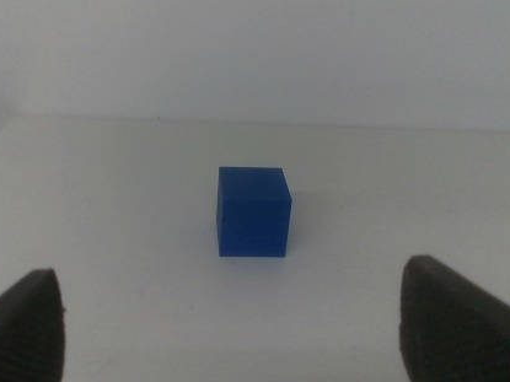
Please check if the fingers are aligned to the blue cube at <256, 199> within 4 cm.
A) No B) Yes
A
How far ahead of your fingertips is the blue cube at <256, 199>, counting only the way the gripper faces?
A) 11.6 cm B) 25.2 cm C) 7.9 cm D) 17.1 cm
B
